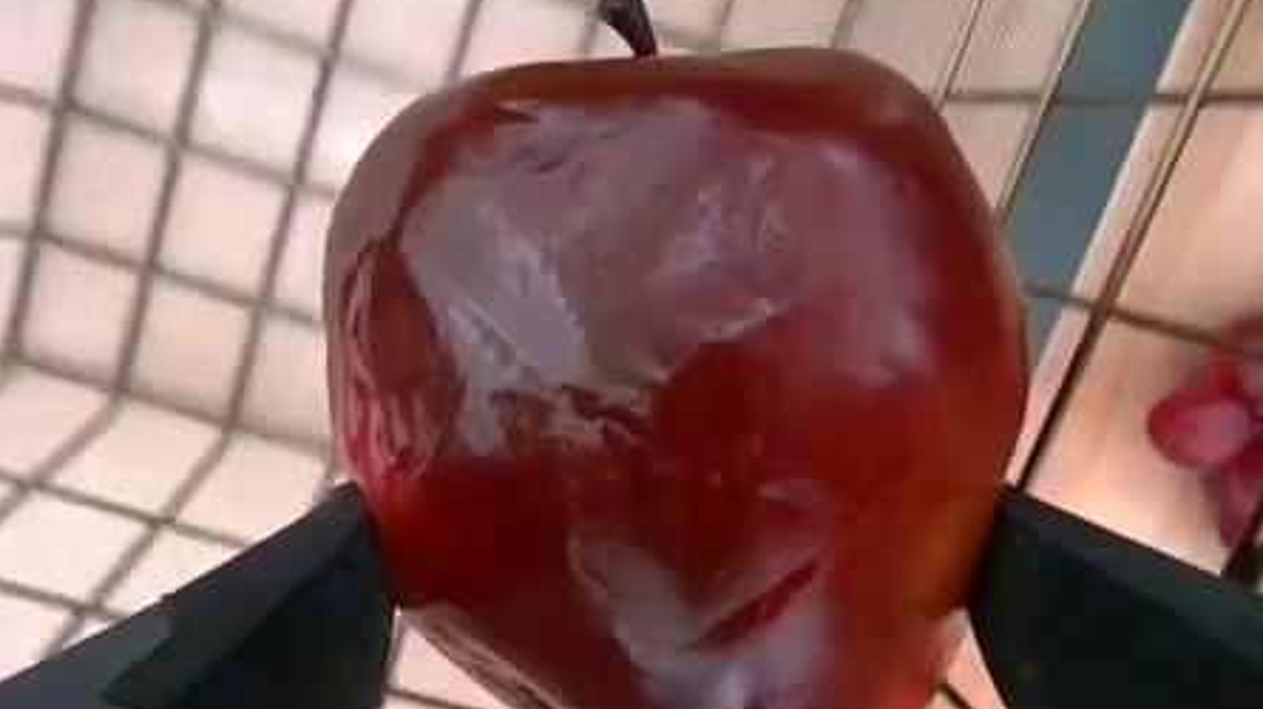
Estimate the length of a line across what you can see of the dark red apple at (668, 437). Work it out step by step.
Real size ≈ 6.7 cm
Opposite edges: (345, 457), (1019, 417)
Size in pixels = sqrt((1019 - 345)^2 + (457 - 417)^2) = 675 px
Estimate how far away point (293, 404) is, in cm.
20.9
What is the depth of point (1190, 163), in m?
0.21
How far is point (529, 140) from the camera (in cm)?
8.6
